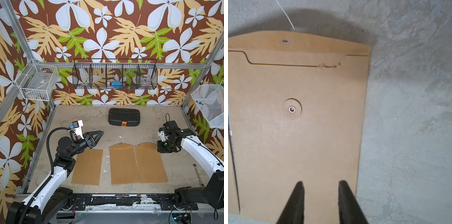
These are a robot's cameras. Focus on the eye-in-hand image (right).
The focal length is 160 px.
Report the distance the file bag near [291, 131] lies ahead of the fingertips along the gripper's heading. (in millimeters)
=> 103 mm
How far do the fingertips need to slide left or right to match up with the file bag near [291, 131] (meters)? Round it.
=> 0.04 m left
